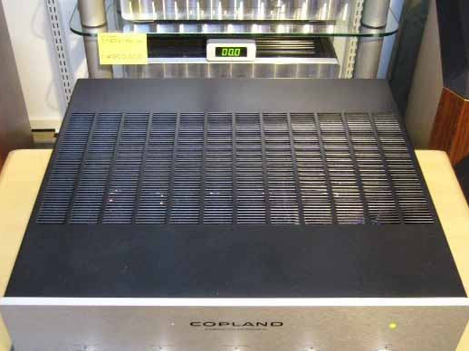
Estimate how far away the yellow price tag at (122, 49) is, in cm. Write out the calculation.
Opposite edges: (98, 48), (147, 49)
Physical span ≈ 9.3 cm
Span in pixels = √((147 − 98)² + (49 − 48)²) = 49 px
Focal length ≈ 590 px
Distance from the camera = focal length × physical span / span in pixels = 590 × 9.3 / 49 = 112.0 cm
